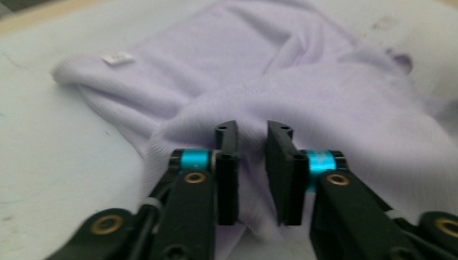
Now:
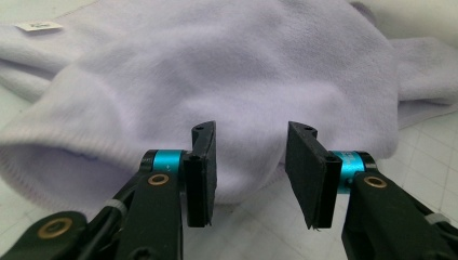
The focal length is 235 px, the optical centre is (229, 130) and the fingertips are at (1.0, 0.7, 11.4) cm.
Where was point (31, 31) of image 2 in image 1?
[114, 64]
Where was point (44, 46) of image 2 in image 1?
[125, 77]
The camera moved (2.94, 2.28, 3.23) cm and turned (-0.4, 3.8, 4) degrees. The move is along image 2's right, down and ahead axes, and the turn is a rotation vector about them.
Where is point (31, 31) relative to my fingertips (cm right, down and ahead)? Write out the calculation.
In image 1: (114, 64)
Lens distortion: small
Without the rotation = (114, 64) rotated by (0.4, -3.8, -4) degrees = (89, 69)
Disparity in x = 89 - 31 = 58 px
Pixels from centre = 89 - 229 = -140 px
Depth = (focal length × move right - pixels from centre × move ahead) / disparity = (235 × 2.94 - (-140) × 3.23) / 58 = (690.9 - (-452.2)) / 58 = 1143.1 / 58 = 19.7 cm
Right of the camera = (x - centre x) × depth / focal length = (31 - 229) × 19.7 / 235 = -16.6 cm
Down from the camera = (y - centre y) × depth / focal length = (31 - 130) × 19.7 / 235 = -8.3 cm
From the fingertips = (right, down, depth) - fingertips = (-16.6, -8.3, 19.7) - (1.0, 0.7, 11.4) = (-17.6, -9.0, 8.3) cm
If I closed now, would that point be between the fingertips? no
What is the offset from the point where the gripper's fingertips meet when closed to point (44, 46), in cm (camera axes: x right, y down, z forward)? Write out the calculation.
In image 1: (125, 77)
Lens distortion: small
Without the rotation = (125, 77) rotated by (0.4, -3.8, -4) degrees = (102, 82)
Disparity in x = 102 - 44 = 58 px
Pixels from centre = 102 - 229 = -127 px
Depth = (focal length × move right - pixels from centre × move ahead) / disparity = (235 × 2.94 - (-127) × 3.23) / 58 = (690.9 - (-410.21)) / 58 = 1101.11 / 58 = 19.0 cm
Right of the camera ≈ -15.1 cm
Down from the camera ≈ -6.9 cm
From the fingertips = (right, down, depth) - fingertips = (-15.1, -6.9, 19.0) - (1.0, 0.7, 11.4) = (-16.1, -7.6, 7.6) cm
If I closed now, would that point be between the fingertips? no
